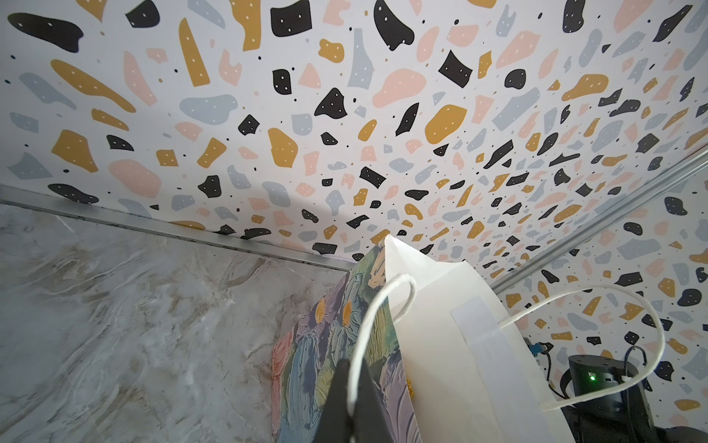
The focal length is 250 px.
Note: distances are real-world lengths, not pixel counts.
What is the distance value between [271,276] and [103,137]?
0.921ft

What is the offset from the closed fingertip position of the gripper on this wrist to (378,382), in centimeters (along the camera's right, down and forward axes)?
(1.8, 3.3, 5.3)

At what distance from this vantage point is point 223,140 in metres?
0.338

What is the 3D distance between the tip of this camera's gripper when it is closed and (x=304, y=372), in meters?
0.178

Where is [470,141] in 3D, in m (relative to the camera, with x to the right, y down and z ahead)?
(0.208, -0.145, 0.425)

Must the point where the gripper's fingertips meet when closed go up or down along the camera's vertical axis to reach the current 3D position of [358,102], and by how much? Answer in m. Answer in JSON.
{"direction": "up", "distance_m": 0.216}

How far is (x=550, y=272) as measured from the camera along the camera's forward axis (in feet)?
2.469

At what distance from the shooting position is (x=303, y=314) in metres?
0.427

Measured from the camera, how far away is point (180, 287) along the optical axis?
35.0 cm

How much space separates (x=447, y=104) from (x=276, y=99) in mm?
246

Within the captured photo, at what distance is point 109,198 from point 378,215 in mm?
442

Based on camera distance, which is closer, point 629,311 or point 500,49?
point 500,49

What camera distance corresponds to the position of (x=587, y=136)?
1.526 ft

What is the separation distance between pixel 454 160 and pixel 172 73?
0.426 metres

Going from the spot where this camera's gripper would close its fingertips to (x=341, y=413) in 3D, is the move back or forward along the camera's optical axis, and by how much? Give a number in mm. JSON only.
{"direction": "back", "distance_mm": 27}

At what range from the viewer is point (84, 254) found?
0.312 m

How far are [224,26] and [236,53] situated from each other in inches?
0.92

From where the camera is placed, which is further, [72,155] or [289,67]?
[72,155]

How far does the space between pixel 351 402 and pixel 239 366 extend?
0.323 m

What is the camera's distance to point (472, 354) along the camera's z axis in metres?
0.251

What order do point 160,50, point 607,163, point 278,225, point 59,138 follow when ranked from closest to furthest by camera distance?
point 160,50
point 59,138
point 278,225
point 607,163

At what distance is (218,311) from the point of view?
1.175 ft

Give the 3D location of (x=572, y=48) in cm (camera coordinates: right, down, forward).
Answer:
(31.1, -24.1, 34.5)

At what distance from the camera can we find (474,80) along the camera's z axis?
1.147 ft

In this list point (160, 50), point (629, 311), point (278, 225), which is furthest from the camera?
point (629, 311)

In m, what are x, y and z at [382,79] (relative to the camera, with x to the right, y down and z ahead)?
(0.043, -0.187, 0.324)
